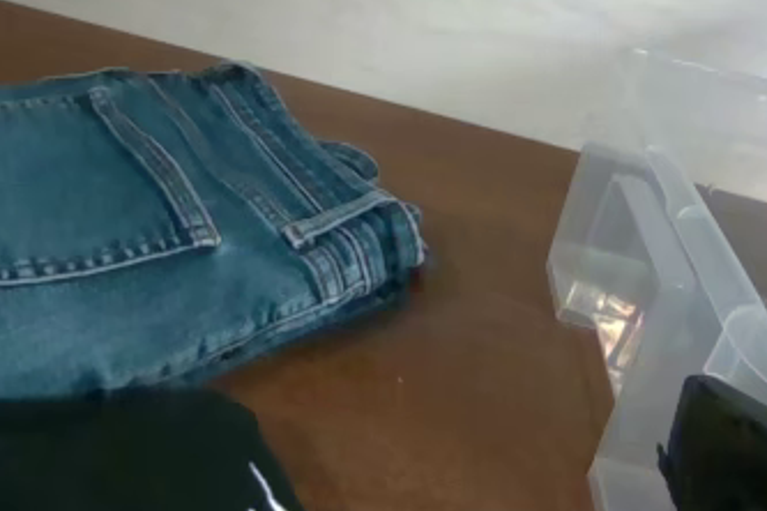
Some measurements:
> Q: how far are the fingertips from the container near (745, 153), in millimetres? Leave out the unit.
444
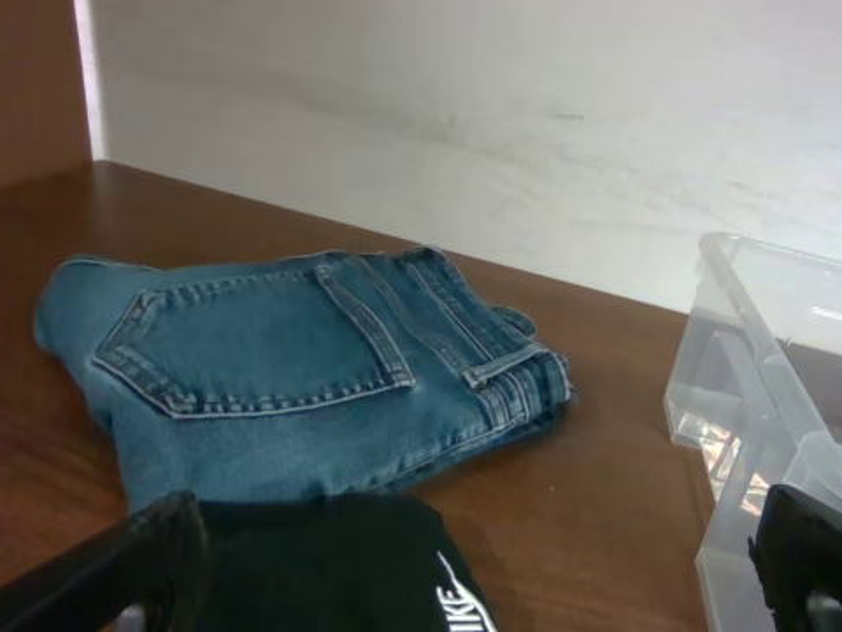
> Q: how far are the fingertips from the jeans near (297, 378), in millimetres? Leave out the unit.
239
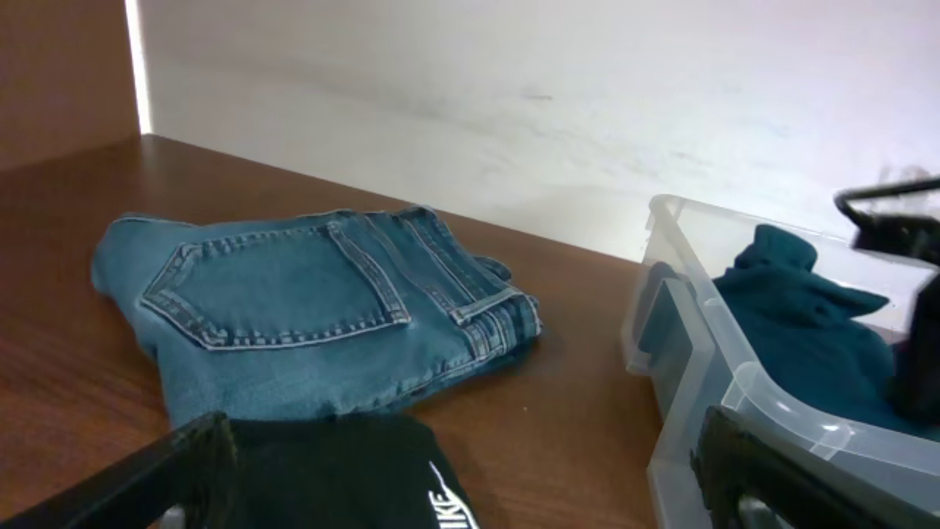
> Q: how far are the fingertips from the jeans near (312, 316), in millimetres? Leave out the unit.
238
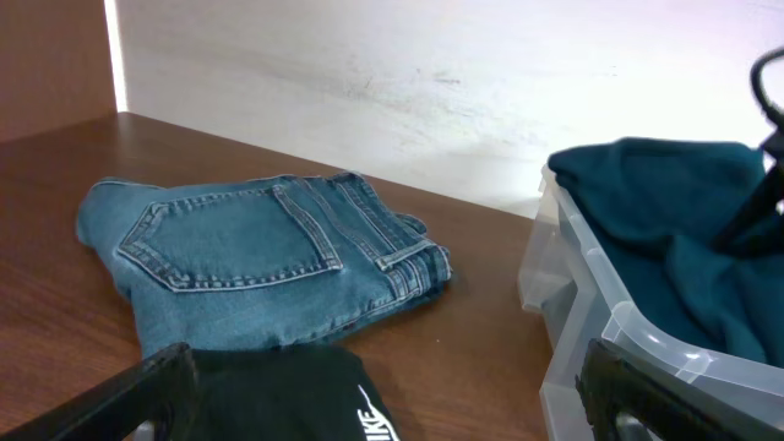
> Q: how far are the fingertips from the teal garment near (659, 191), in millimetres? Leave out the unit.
317
